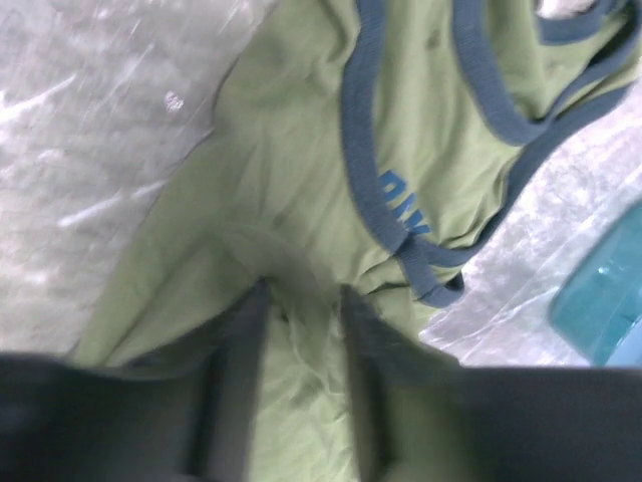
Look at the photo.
Can you tell how far the green cloth seen at (x=286, y=162) is from the camera? [cm] Round it. 18 centimeters.
What depth does the camera see the surface at (x=192, y=294) at? [cm] Round it. 18 centimeters.
Of the surface at (x=488, y=131) and the surface at (x=431, y=448), which one is farther from the camera? The surface at (x=488, y=131).
